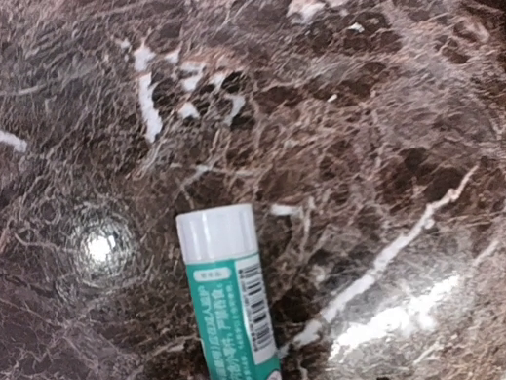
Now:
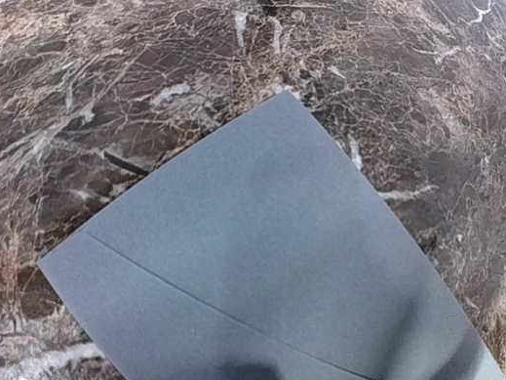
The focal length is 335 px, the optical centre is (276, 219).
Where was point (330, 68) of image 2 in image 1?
out of view
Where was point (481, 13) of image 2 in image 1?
out of view
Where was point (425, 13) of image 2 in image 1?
out of view
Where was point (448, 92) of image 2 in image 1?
out of view
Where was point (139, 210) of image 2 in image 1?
out of view
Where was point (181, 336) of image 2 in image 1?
out of view
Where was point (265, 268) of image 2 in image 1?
out of view
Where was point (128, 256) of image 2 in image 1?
out of view
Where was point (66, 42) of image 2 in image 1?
out of view
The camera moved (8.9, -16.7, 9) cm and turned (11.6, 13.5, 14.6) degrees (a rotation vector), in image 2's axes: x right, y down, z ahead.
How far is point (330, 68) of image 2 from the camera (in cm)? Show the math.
Match in image 1: out of view, so can't triangulate
Depth by eye: about 14.0 cm
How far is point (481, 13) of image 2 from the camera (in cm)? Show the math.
Match in image 1: out of view, so can't triangulate
Depth by eye: about 23.6 cm
